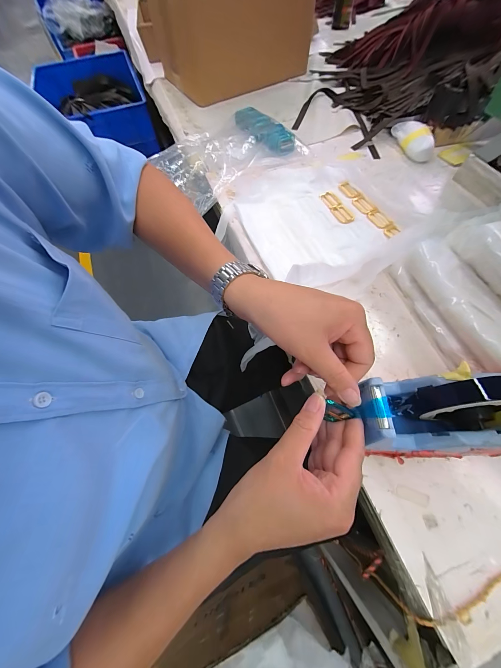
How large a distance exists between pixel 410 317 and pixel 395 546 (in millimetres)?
286

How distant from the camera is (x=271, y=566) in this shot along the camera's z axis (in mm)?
722

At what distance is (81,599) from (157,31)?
1.271 m

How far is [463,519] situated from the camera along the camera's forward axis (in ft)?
0.865

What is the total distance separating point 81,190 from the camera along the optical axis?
24.1cm

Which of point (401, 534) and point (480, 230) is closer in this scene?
point (401, 534)

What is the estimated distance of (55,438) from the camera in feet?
0.600

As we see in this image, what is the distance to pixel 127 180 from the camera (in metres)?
0.279

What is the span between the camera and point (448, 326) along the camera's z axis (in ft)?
1.079

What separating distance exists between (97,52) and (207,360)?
2.723 metres

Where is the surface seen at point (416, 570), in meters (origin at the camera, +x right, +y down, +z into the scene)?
(0.165, 0.235, 0.247)

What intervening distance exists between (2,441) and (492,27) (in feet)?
3.995

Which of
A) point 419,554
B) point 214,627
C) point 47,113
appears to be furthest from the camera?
point 214,627

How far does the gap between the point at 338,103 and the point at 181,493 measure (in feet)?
3.121

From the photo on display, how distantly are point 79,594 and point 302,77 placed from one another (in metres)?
1.158

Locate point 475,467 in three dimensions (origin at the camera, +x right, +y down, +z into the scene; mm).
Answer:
(258, 153, 284)

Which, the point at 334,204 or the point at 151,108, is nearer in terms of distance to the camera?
the point at 334,204

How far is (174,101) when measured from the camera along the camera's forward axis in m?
0.712

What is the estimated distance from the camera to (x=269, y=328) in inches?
8.83

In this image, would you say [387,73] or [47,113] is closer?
[47,113]

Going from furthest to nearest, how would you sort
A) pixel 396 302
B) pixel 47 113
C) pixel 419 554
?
pixel 396 302 → pixel 419 554 → pixel 47 113

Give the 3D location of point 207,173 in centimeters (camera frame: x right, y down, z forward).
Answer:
(-9.5, -35.6, 55.1)

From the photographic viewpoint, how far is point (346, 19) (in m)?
0.882
